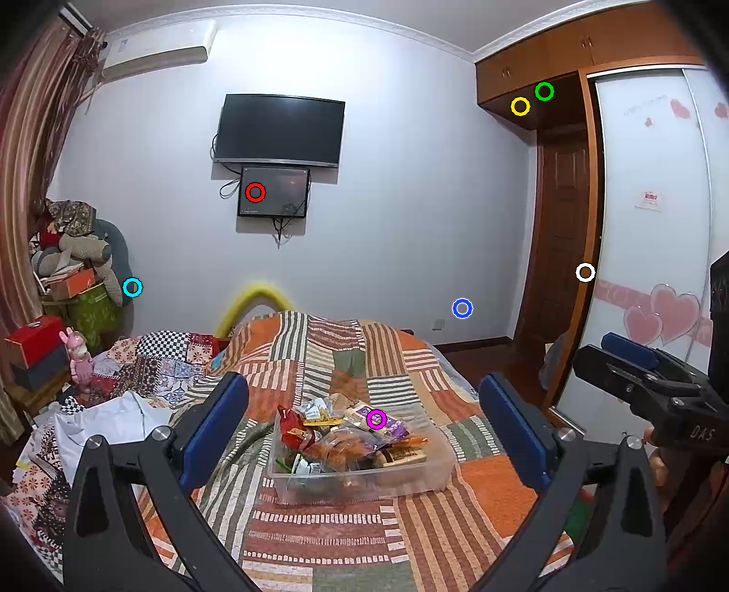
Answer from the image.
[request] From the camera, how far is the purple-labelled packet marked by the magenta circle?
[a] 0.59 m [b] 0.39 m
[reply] b
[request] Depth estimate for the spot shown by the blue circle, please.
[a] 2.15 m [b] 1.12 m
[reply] a
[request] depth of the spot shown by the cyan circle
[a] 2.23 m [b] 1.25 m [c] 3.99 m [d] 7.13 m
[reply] b
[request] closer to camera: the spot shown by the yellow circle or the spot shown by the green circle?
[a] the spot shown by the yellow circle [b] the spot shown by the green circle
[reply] b
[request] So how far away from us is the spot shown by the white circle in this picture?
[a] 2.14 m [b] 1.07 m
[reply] b
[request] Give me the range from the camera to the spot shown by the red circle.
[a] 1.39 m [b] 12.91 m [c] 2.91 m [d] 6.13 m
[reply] a
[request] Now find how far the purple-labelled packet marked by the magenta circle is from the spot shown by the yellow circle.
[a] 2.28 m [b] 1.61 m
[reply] a
